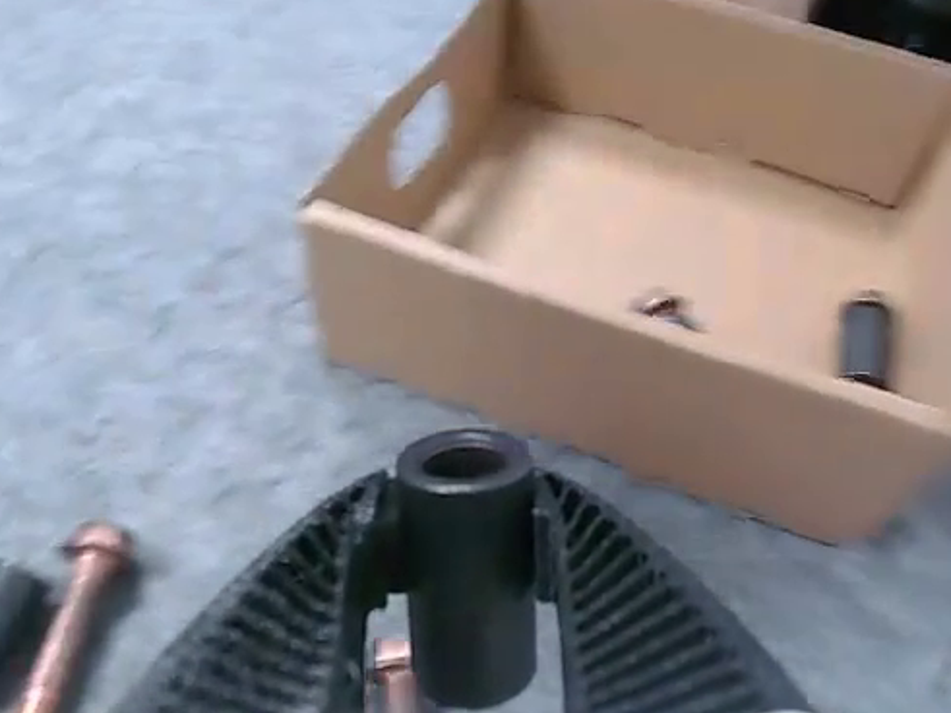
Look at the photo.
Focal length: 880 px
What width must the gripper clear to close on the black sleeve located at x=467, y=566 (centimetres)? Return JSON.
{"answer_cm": 2.0}
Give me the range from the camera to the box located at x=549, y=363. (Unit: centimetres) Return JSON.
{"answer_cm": 25.3}
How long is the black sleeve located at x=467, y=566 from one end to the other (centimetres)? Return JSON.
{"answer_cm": 4.2}
